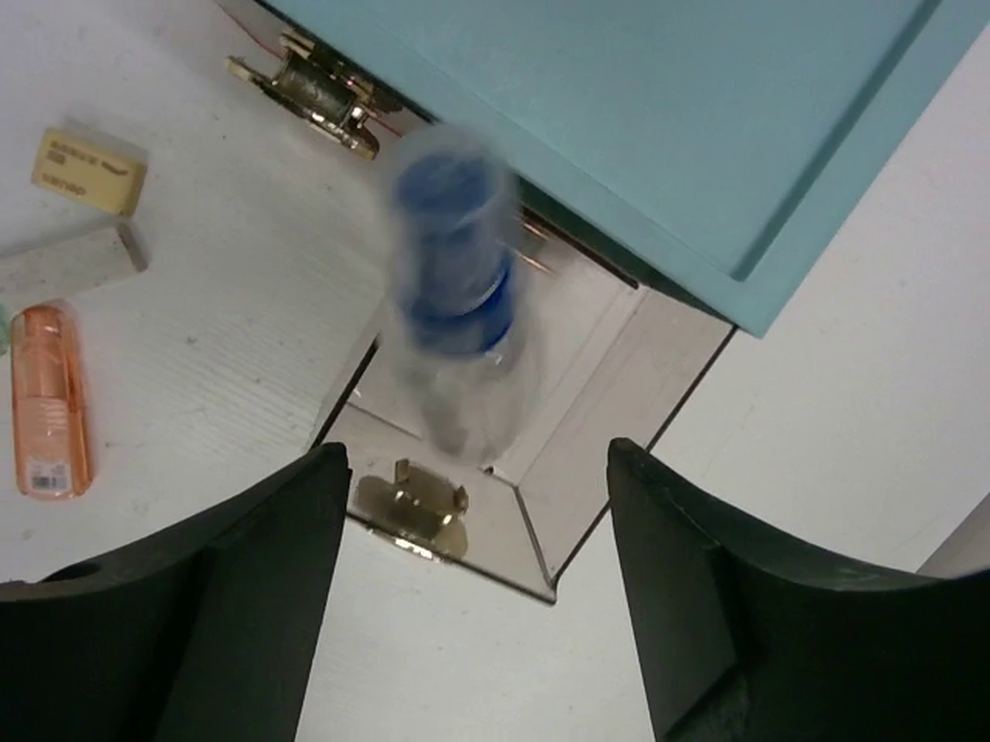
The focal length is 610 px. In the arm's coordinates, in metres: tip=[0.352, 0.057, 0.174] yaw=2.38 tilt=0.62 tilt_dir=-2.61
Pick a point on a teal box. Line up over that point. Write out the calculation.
Teal box: pixel (665, 108)
Spot straight below the gripper: (428, 331)
Gap right in the picture ≈ 0.042 m
Gap up in the picture ≈ 0.079 m
Picture right, in the arm's axes = (cos(yaw), sin(yaw)) = (cos(2.38), sin(2.38)) = (-0.724, 0.690)
Picture up, in the arm's axes = (-sin(yaw), cos(yaw)) = (-0.690, -0.724)
Move = gap right * picture right + gap up * picture up = 0.042 * (-0.724, 0.690) + 0.079 * (-0.690, -0.724) = (-0.085, -0.028) m
New position = tip + move = (0.352, 0.057) + (-0.085, -0.028) = (0.267, 0.029) m
Length of the move = sqrt((-0.085)^2 + (-0.028)^2) = 0.089 m
Lined up before moving (within 0.02 m)? 0.089 >= 0.02, so no
